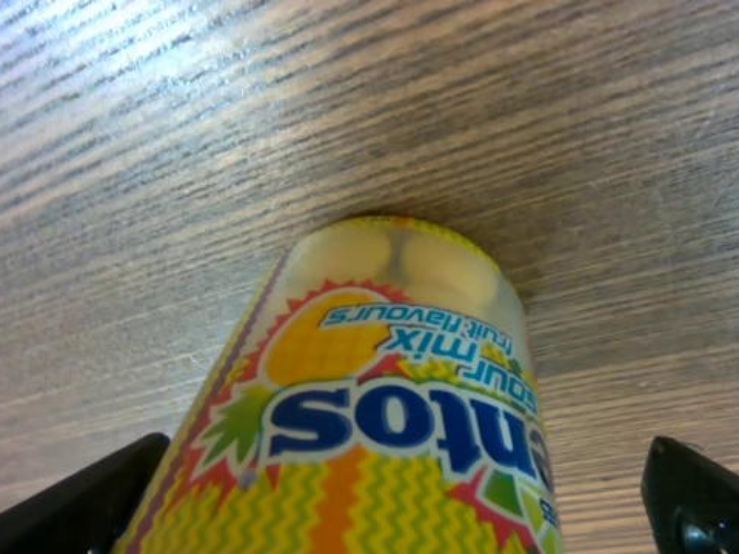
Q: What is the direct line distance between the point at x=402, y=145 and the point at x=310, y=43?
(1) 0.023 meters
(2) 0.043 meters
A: 1
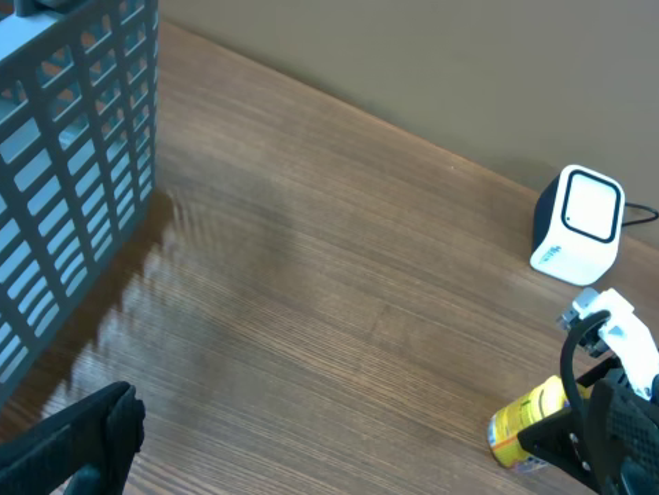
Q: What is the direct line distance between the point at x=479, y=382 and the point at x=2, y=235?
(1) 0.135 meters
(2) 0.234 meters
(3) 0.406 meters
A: 3
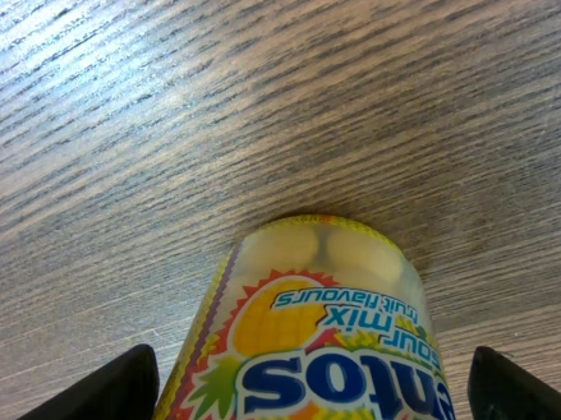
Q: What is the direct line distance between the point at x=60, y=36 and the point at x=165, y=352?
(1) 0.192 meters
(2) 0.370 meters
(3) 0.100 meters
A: 3
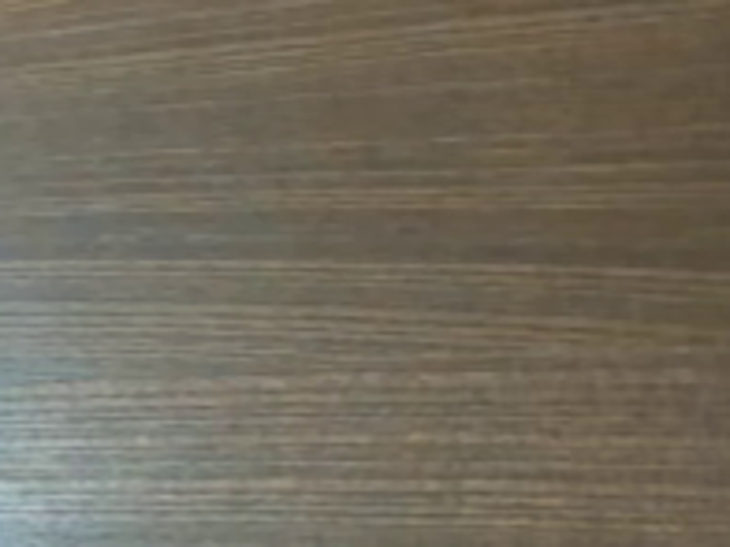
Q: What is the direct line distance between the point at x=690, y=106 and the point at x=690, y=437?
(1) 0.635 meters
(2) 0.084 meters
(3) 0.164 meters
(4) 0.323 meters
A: 2
